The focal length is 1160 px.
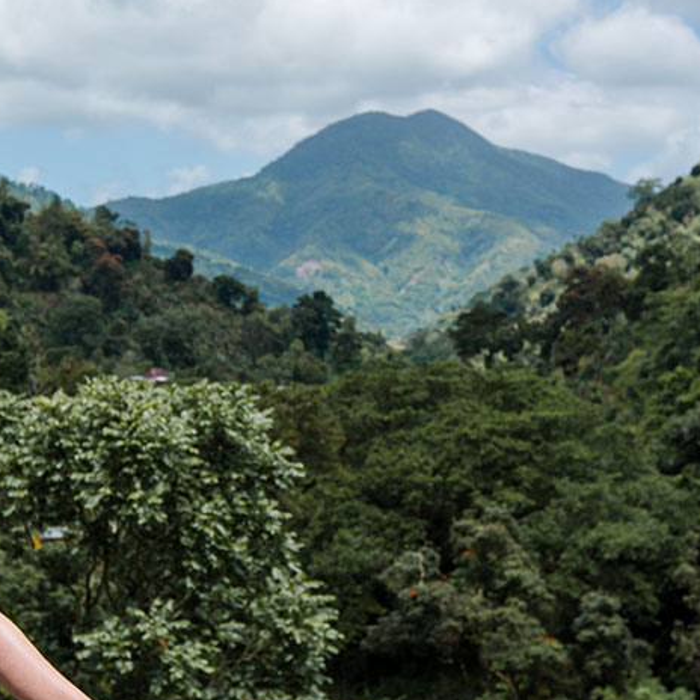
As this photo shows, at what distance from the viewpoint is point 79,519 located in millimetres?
10676

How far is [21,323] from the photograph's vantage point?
195 feet

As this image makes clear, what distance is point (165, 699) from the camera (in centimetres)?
976

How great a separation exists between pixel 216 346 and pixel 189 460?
170ft

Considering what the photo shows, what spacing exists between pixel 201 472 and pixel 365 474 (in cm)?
1487

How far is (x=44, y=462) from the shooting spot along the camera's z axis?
10.6m

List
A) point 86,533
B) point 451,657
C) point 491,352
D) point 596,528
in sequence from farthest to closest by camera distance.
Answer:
point 491,352 → point 596,528 → point 451,657 → point 86,533

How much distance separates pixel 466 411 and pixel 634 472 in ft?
13.5

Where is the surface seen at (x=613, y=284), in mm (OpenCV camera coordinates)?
(12223, -3062, 53805)

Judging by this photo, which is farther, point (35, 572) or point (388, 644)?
point (388, 644)

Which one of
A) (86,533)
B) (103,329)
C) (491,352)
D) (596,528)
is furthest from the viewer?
(103,329)

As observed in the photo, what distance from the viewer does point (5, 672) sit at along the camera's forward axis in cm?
159

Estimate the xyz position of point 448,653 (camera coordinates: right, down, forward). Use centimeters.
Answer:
(141, 433, 1690)

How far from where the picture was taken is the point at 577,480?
25.3 meters

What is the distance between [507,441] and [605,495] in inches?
95.4

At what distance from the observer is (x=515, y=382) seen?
94.4 ft

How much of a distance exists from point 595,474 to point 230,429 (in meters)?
16.2

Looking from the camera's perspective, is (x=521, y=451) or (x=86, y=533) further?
(x=521, y=451)

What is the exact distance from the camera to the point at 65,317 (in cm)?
6145

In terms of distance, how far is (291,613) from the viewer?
429 inches

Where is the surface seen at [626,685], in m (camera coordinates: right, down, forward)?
(4.79, 5.79, 20.49)

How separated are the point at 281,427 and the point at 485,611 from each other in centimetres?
1359

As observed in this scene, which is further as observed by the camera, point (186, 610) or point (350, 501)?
point (350, 501)
